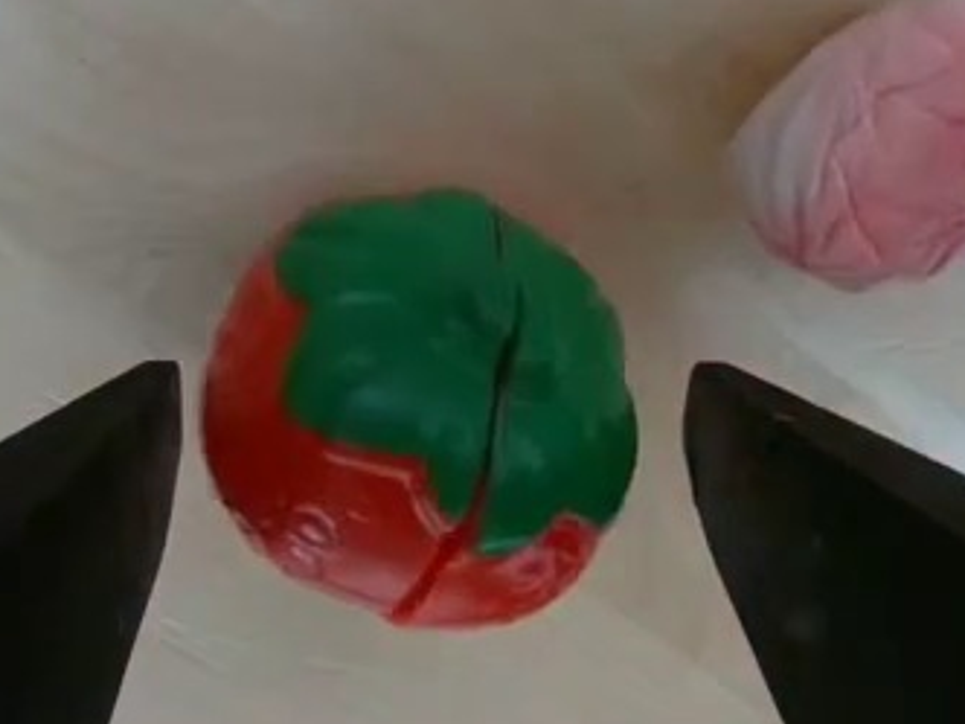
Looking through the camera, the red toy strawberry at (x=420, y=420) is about 8 cm away.
